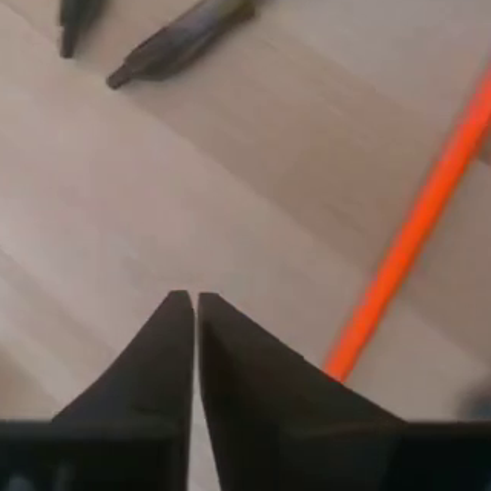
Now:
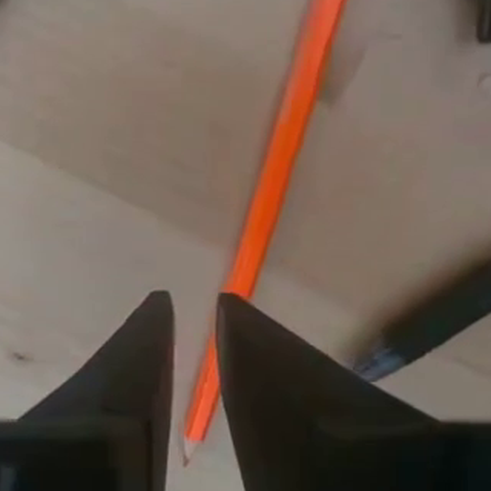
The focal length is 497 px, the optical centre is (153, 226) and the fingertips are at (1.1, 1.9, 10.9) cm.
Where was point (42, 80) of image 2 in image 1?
[242, 109]
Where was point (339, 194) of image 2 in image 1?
[484, 247]
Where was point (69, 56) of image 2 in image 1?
[268, 93]
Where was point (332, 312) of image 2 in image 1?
[456, 355]
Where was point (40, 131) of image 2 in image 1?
[234, 150]
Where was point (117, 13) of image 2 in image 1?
[314, 64]
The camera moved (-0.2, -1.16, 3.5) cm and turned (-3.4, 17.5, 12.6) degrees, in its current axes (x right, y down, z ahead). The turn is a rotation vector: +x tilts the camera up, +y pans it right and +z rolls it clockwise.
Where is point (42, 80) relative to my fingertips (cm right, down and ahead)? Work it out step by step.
Match in image 1: (242, 109)
Lens distortion: small, but the point shifts too little to triangulate reliably
Depth by eye ~ 13.4 cm
Right of the camera = (x - centre x) * depth / focal length = (42 - 153) * 13.4 / 497 = -3.0 cm
Down from the camera = (y - centre y) * depth / focal length = (80 - 226) * 13.4 / 497 = -3.9 cm
Offset = (right, down, depth) - fingertips = (-3.0, -3.9, 13.4) - (1.1, 1.9, 10.9) = (-4.1, -5.8, 2.5) cm
If I closed now, would that point be between the fingertips? no
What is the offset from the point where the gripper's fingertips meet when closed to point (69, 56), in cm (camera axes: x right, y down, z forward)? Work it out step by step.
Match in image 1: (268, 93)
Lens distortion: small, but the point shifts too little to triangulate reliably
Depth by eye ~ 13.1 cm
Right of the camera = (x - centre x) * depth / focal length = (69 - 153) * 13.1 / 497 = -2.2 cm
Down from the camera = (y - centre y) * depth / focal length = (56 - 226) * 13.1 / 497 = -4.5 cm
Offset = (right, down, depth) - fingertips = (-2.2, -4.5, 13.1) - (1.1, 1.9, 10.9) = (-3.3, -6.4, 2.2) cm
If I closed now, would that point be between the fingertips? no
